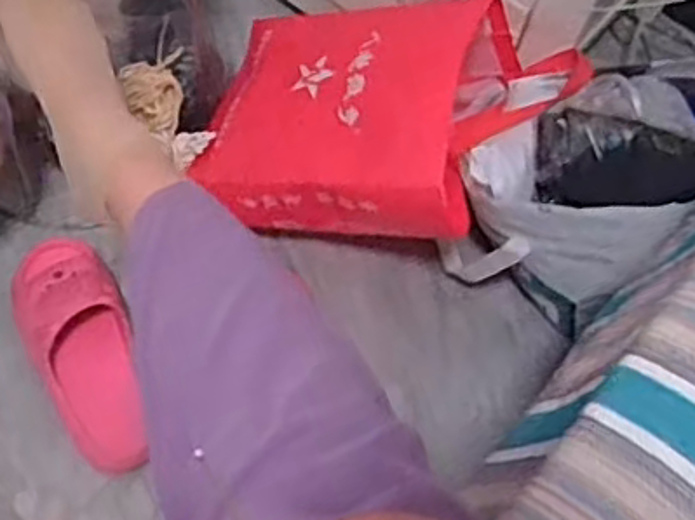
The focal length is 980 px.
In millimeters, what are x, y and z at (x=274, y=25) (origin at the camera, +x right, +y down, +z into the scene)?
(-95, -304, 1233)

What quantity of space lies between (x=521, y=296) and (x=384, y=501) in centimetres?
73.0

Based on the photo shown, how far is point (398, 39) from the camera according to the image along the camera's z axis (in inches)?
41.41

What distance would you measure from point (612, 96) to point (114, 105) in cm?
54.2

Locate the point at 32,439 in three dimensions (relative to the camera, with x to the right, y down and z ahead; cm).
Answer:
(-33.5, 18.6, 105.8)

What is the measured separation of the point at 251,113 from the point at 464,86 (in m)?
0.245

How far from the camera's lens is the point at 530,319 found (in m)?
1.174

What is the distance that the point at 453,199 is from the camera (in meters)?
1.005

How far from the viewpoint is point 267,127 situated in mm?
1090

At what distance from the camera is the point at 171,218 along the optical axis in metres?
0.679

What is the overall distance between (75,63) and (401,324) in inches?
21.63

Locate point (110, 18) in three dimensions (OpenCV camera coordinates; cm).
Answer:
(-29.7, -30.3, 118.8)

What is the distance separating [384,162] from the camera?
3.226ft

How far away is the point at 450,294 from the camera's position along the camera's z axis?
3.914 feet

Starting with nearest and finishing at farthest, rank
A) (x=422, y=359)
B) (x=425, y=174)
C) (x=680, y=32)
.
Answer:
1. (x=425, y=174)
2. (x=422, y=359)
3. (x=680, y=32)

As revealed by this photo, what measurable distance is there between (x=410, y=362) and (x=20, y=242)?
1.585 ft

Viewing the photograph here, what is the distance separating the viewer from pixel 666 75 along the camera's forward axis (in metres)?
1.103

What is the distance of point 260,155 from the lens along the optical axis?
1.078 meters

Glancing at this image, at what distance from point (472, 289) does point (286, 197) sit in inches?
10.54

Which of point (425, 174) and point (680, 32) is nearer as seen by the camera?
point (425, 174)

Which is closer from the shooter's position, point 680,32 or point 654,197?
point 654,197

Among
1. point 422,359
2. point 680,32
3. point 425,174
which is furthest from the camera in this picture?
point 680,32
